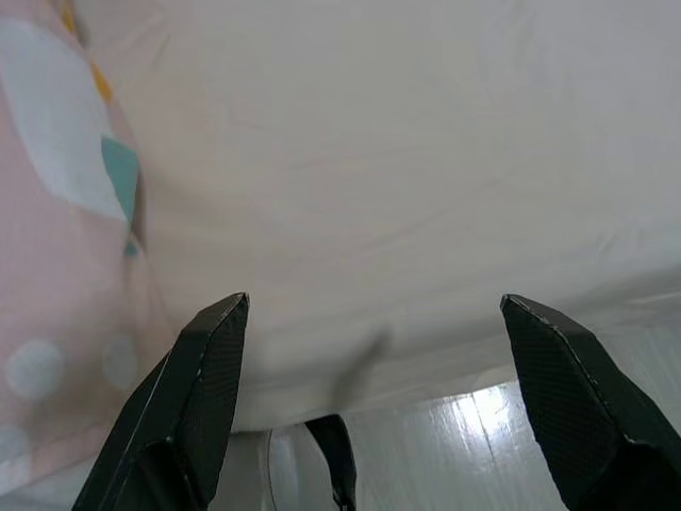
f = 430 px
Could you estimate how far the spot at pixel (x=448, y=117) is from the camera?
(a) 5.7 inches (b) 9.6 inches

(b)

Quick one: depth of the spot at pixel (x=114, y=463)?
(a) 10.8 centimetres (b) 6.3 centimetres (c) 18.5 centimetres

(b)

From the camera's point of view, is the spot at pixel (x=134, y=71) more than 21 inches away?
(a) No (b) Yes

(a)

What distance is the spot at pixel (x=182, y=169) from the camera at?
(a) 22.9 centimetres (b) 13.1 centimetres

(a)

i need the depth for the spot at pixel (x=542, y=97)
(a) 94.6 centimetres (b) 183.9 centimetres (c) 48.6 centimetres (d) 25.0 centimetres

(d)

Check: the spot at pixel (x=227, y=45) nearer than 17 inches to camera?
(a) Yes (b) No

(a)

